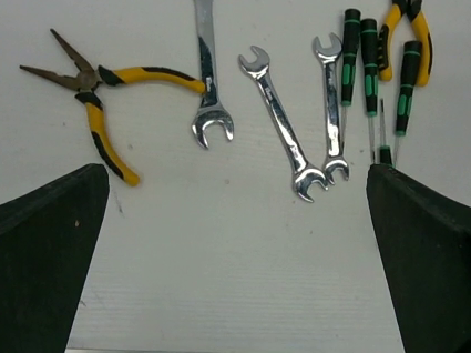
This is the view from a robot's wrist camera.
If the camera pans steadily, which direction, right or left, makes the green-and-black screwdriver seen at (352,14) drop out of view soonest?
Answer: Left
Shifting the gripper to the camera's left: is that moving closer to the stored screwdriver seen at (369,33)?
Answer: No
